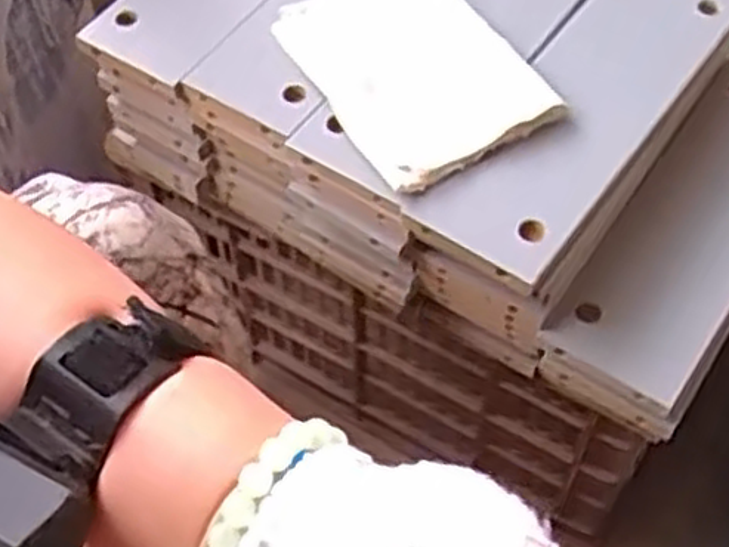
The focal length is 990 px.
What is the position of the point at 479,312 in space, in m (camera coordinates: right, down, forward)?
(0.070, 0.024, 0.602)

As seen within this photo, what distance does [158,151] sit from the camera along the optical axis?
67.6 centimetres

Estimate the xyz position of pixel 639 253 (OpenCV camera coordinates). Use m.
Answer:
(0.186, -0.014, 0.672)

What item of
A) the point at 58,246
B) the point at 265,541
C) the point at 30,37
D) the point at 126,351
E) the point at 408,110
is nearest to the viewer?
the point at 265,541

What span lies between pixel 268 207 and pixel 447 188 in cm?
16.1

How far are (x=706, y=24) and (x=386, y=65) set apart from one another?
0.210m

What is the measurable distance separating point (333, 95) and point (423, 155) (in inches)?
2.77

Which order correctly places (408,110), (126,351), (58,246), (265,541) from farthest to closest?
(408,110)
(58,246)
(126,351)
(265,541)

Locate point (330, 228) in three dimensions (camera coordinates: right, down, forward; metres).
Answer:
(-0.021, -0.028, 0.607)

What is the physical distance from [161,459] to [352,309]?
0.463 metres

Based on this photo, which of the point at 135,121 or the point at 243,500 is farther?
the point at 135,121

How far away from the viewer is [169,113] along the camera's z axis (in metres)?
0.628

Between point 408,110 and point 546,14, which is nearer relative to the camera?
point 408,110

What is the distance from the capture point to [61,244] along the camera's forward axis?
0.349 meters

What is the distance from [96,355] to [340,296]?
0.437m

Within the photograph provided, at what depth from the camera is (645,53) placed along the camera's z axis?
0.656 metres

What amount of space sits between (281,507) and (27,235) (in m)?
0.140

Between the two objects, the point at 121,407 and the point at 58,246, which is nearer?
the point at 121,407

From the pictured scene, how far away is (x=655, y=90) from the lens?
2.177 feet

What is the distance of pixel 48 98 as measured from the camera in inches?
30.93

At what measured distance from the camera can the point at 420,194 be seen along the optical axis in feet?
1.774

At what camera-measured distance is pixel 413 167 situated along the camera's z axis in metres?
0.540

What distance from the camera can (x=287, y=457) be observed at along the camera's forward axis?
0.292 m
